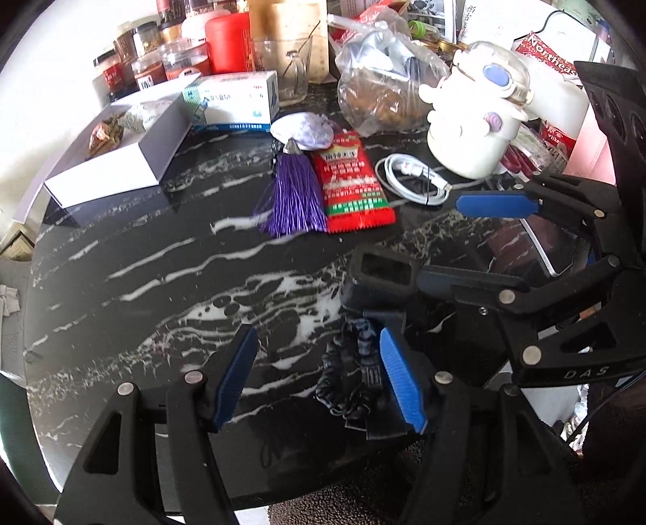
Tell me if the black marble counter at <162, 282> is beyond 0.44 m from the camera.
no
Tell me how far into the scene the black strap at <355, 380> sits, measured from the camera. Use m.
0.161
Range to the surface at <283, 300> (m)?
0.198
Along the viewing direction, how far away is the surface at <463, 115> (m)?
0.196
Estimate the distance between the camera and the surface at <357, 258>. Use m.
0.163
